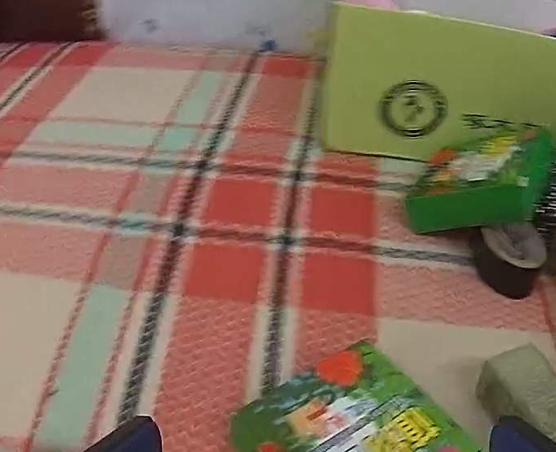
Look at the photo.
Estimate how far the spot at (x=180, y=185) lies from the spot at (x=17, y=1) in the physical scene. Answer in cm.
The distance is about 28.1cm.

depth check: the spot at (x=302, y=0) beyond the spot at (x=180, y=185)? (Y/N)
Y.

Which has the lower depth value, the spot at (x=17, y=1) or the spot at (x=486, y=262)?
The closer one is the spot at (x=486, y=262).

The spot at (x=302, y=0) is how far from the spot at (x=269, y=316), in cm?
It comes to 28.3cm.

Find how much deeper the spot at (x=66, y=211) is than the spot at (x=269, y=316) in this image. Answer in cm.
4.4cm.

